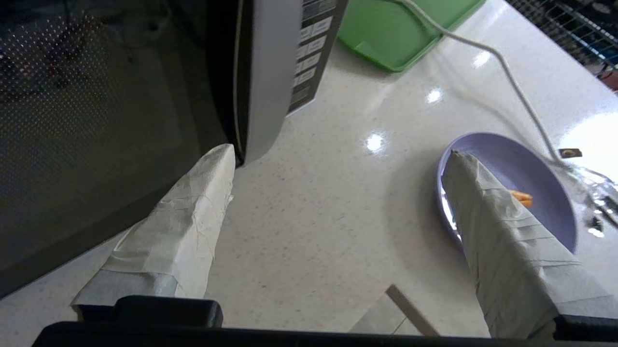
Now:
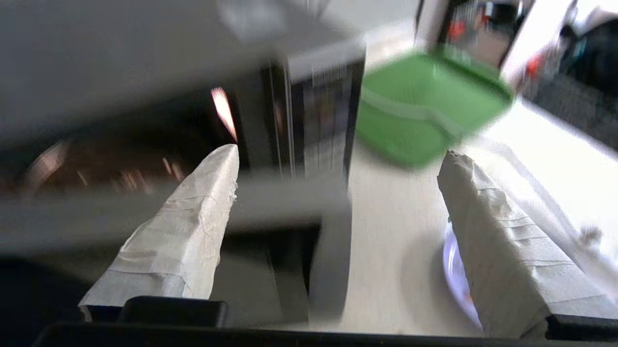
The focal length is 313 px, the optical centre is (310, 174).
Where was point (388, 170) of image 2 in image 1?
[362, 75]
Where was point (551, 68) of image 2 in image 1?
out of view
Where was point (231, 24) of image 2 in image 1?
out of view
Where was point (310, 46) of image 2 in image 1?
out of view
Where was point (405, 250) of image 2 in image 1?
[390, 179]
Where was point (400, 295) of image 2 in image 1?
[387, 234]
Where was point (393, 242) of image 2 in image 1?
[375, 168]
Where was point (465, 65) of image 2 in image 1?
out of view
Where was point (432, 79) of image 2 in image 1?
out of view
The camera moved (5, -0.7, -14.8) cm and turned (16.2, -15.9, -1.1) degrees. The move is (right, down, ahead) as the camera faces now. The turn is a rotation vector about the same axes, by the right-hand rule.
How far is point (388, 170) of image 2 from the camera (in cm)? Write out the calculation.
Match in image 1: (362, 75)
Lens distortion: small
Without the rotation = (362, 75) rotated by (-16.2, 15.9, 1.1) degrees = (455, 165)
Disparity in x = 455 - 388 = 67 px
Pixels from centre = 455 - 310 = 145 px
Depth = (focal length * move right - pixels from centre * move ahead) / disparity = (313 * 5 - 145 * (-14.8)) / 67 = (1565 - (-2146)) / 67 = 3711 / 67 = 55.4 cm
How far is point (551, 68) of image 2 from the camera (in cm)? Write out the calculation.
Match in image 1: out of view, so can't triangulate
Estimated depth ~ 106.1 cm
